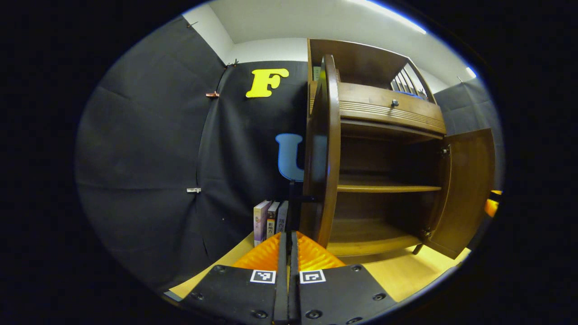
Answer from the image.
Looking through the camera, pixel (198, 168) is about 754 millimetres away.
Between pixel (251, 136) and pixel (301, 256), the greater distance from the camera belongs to pixel (251, 136).
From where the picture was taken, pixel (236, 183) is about 832 millimetres away.
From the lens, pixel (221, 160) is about 836 millimetres away.
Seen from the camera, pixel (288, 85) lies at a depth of 871 millimetres.
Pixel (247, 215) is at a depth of 824 millimetres.
